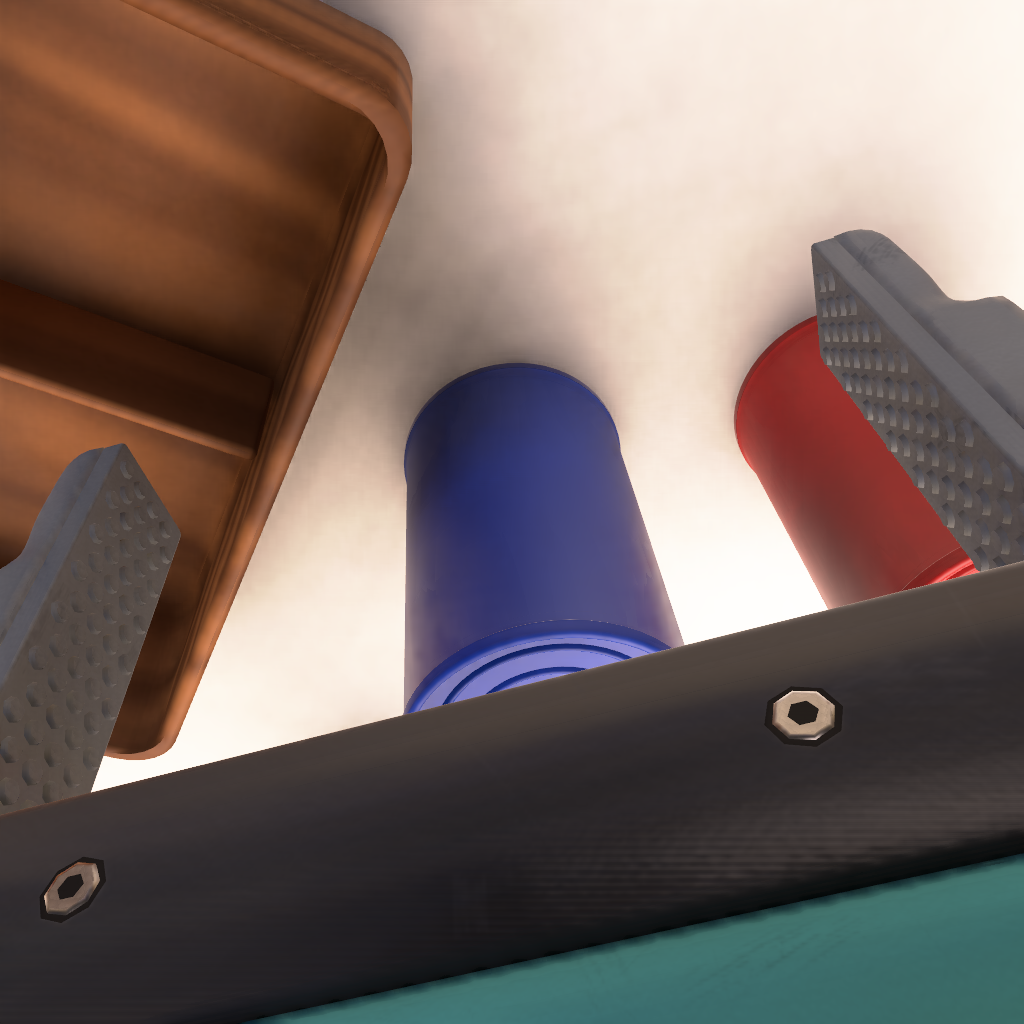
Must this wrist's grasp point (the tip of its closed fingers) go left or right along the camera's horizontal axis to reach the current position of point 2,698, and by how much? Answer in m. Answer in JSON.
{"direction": "left", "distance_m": 0.052}

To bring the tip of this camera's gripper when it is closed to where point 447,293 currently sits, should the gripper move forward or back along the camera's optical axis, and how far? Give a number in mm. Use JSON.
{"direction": "forward", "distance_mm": 64}

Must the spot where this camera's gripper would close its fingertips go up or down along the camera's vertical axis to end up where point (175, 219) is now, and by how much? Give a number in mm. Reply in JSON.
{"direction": "up", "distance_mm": 43}

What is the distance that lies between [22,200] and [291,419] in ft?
0.262

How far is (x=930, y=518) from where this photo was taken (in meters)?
0.166

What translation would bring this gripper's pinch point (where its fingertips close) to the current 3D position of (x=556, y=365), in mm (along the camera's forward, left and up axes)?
(77, -17, 17)

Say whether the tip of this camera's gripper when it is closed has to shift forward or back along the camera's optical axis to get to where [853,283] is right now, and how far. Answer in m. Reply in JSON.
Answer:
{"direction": "back", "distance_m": 0.025}

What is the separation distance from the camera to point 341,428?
23.3 centimetres

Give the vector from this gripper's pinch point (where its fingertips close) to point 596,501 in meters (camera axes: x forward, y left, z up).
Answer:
(0.034, -0.023, -0.016)

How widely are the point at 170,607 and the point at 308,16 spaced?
0.156 metres

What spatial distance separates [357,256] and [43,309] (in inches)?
3.42

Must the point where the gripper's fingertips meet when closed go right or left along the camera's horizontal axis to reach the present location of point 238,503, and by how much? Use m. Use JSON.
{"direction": "left", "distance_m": 0.057}

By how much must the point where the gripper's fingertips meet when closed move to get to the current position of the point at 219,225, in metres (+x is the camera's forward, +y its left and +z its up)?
(0.046, 0.055, 0.042)

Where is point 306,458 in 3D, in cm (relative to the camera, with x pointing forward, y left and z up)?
(23.8, 5.2, 1.4)

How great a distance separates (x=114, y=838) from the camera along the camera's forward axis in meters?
0.067

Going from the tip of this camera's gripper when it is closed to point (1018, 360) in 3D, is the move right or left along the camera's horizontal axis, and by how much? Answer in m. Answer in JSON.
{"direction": "right", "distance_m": 0.062}

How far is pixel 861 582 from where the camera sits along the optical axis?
173 millimetres

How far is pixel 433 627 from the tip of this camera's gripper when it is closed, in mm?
42

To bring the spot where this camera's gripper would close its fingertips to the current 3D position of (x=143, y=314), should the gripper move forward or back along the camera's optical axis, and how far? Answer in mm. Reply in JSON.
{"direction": "forward", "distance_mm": 56}

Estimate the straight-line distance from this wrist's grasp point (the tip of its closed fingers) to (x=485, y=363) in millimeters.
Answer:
77
